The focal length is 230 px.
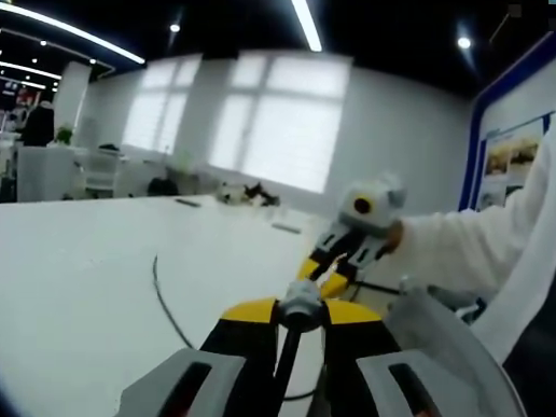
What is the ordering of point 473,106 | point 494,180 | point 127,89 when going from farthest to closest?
point 127,89
point 473,106
point 494,180

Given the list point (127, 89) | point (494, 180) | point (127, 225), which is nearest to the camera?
point (127, 225)

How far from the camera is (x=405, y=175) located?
2.204 metres

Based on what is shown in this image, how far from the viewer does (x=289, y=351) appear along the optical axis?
0.089 meters

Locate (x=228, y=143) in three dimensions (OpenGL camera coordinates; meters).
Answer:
(-0.632, 0.811, -2.777)

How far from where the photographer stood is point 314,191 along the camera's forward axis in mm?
2535

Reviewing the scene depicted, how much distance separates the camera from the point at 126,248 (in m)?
0.604

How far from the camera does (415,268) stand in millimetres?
312

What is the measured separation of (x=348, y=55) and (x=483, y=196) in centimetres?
221.8

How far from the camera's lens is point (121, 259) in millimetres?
534

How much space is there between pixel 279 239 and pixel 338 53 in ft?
8.042

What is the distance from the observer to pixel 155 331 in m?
0.345

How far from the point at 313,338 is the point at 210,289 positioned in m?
0.288

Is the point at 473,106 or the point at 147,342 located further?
the point at 473,106

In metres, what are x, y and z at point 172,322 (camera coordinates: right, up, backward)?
(-0.218, -0.233, -0.390)

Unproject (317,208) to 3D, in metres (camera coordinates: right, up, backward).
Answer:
(0.442, -0.001, -2.548)

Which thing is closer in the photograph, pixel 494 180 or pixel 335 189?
pixel 494 180

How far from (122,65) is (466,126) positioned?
6.096 meters

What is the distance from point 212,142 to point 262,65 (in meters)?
1.221

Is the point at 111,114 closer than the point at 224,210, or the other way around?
the point at 224,210

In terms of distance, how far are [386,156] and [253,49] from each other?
226.0 cm

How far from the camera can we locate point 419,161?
2.136 m

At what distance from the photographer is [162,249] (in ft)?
2.263
